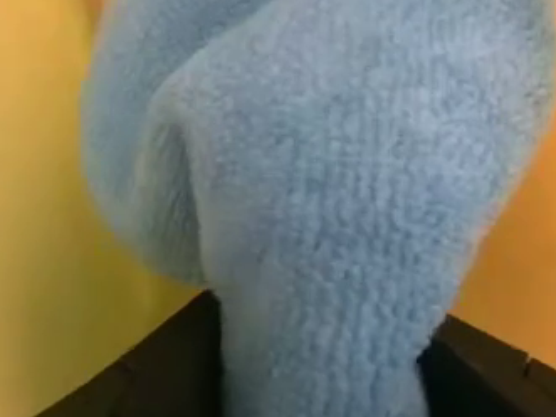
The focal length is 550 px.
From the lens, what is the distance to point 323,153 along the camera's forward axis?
0.249 feet

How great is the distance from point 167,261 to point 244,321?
2.8 cm

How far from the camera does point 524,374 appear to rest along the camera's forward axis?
7.0 cm

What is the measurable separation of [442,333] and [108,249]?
0.09 metres

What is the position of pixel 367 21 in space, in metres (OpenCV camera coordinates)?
(0.013, -0.028, 0.081)

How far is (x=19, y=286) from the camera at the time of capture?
0.456 ft

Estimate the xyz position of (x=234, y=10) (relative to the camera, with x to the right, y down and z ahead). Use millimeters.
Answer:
(-7, -33, 91)

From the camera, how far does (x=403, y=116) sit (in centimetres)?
7.8

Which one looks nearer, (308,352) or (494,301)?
(308,352)

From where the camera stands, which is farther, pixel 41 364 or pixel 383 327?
pixel 41 364

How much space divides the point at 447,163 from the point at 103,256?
0.09 meters

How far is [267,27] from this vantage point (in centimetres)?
8.3

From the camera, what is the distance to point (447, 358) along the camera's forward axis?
0.08 meters

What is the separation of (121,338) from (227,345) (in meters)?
0.06

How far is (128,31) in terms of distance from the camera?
0.10 m

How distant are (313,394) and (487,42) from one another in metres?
0.06

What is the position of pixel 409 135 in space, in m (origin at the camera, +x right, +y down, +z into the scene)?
(0.018, -0.010, 0.077)

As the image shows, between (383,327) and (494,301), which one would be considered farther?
(494,301)

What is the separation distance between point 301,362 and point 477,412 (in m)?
0.02

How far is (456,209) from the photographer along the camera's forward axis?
77 mm

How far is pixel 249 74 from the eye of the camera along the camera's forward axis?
8.0 cm
